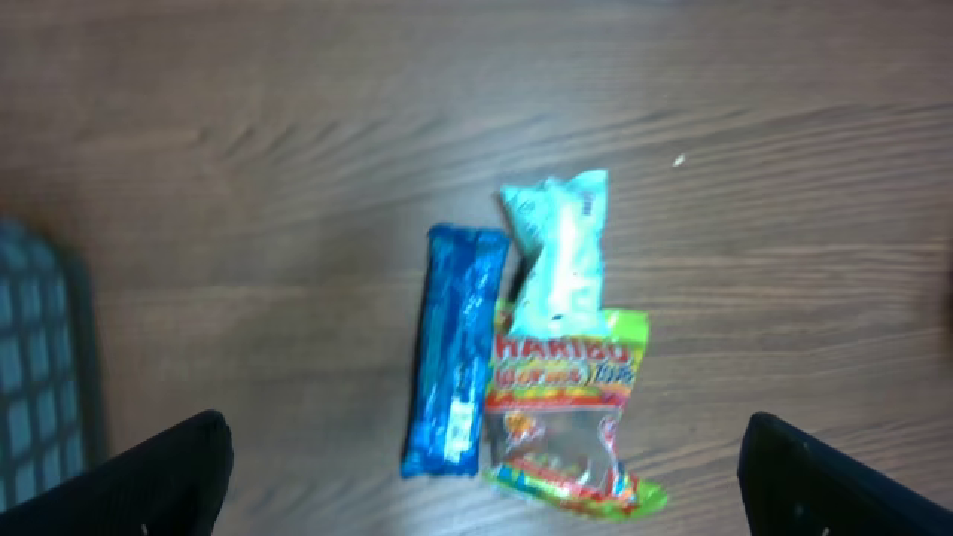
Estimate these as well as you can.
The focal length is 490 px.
remaining gripper advance to the long blue packet @ column 468, row 250	10 inches
